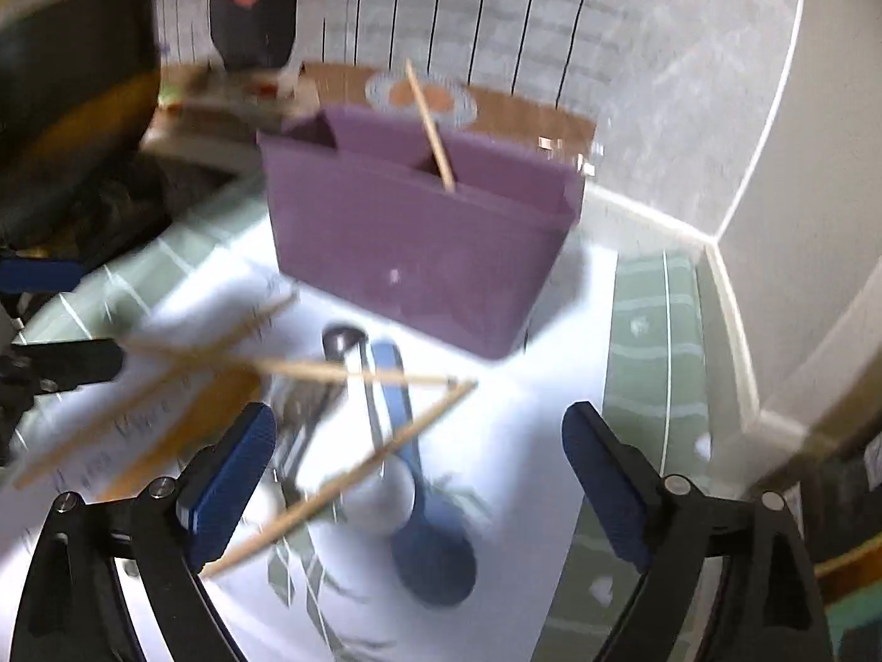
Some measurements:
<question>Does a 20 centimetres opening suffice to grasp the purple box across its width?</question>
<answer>Yes</answer>
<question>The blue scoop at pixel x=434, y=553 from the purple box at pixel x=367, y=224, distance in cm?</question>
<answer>17.2 centimetres</answer>
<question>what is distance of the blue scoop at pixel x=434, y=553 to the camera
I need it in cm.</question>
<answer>14.9 centimetres</answer>
